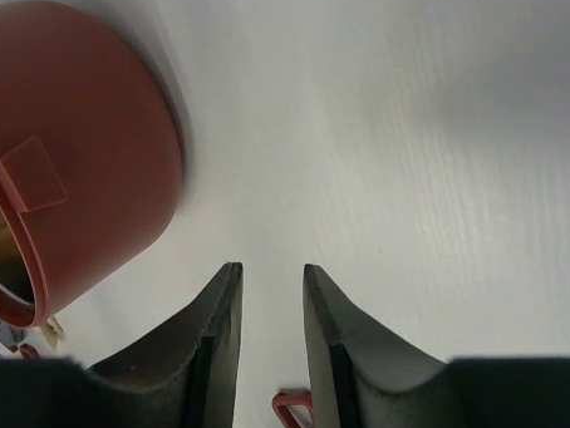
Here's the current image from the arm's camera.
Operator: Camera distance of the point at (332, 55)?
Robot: The point at (332, 55) has a depth from the camera of 17.6 centimeters.
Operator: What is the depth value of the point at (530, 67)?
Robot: The z-distance from the camera to the point at (530, 67) is 14.1 centimeters.
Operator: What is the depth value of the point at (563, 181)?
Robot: The depth of the point at (563, 181) is 15.1 centimeters.
